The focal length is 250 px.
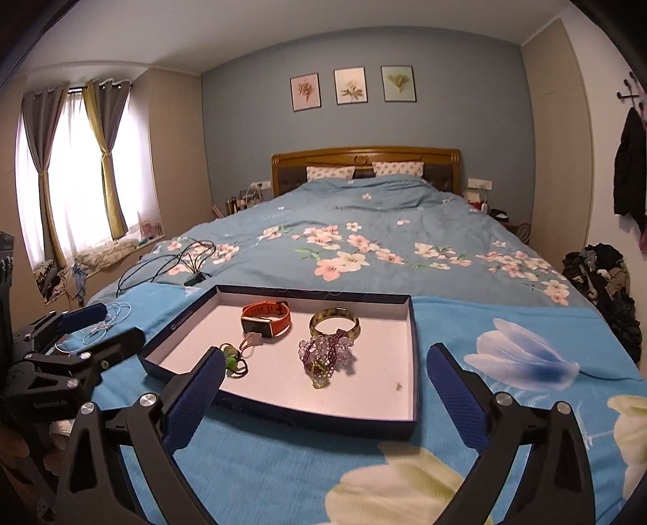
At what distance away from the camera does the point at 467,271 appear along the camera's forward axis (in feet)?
1.967

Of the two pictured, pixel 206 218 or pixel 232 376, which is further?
pixel 206 218

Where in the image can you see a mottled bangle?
(335,321)

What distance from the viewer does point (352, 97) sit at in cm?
183.9

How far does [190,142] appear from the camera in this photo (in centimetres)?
220.1

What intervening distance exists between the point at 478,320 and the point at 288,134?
247.9cm

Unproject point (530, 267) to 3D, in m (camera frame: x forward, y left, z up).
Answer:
(0.597, -0.661, 0.041)

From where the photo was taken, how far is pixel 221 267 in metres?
0.745

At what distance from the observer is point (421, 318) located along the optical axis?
11.80 inches

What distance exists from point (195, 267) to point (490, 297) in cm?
92.6

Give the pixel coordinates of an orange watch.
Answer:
[267,317]

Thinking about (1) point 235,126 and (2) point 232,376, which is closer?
(2) point 232,376

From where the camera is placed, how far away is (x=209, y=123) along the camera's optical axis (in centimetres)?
229.2

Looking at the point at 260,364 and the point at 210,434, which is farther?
the point at 260,364

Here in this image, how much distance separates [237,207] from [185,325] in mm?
2362

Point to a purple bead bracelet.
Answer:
(326, 349)

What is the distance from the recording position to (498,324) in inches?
10.58

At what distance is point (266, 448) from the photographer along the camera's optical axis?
0.163 meters

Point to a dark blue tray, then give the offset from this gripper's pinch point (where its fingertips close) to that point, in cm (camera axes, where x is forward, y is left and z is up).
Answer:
[415, 364], offset (8.0, -8.2, -4.1)

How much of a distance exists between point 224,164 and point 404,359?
9.619ft

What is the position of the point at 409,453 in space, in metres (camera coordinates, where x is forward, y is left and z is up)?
(0.149, -0.065, -0.133)
